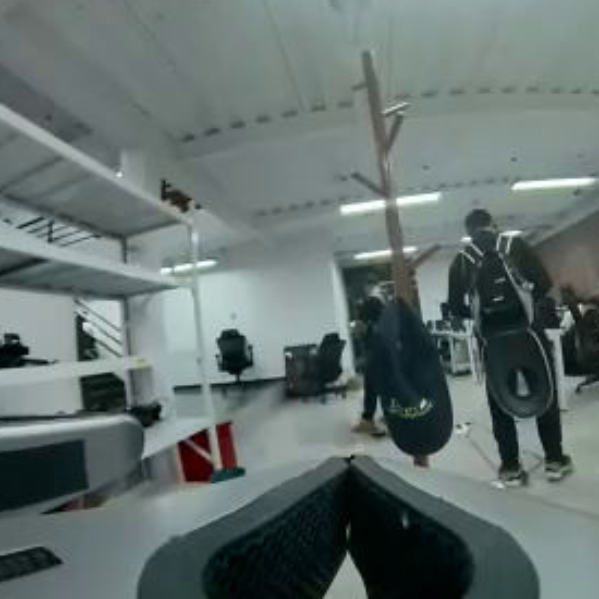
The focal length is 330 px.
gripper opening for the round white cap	no round white cap in view
